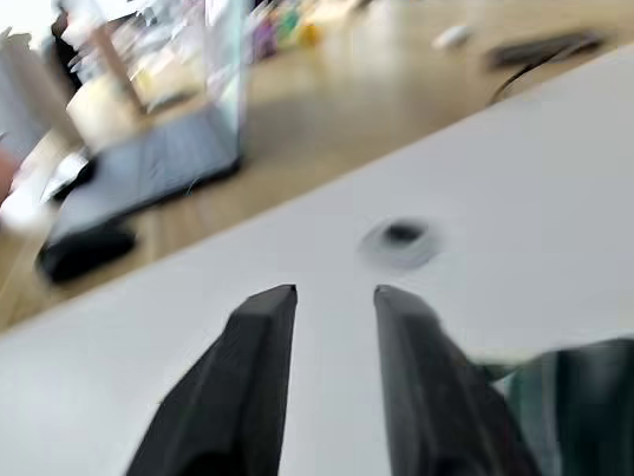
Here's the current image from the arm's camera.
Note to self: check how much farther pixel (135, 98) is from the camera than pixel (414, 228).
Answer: 605 mm.
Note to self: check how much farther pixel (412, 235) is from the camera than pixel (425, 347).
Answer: 204 mm.
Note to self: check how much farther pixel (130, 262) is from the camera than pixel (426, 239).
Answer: 88 mm.
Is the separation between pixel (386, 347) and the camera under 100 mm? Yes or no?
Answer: Yes.
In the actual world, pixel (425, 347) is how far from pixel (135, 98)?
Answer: 996 mm.
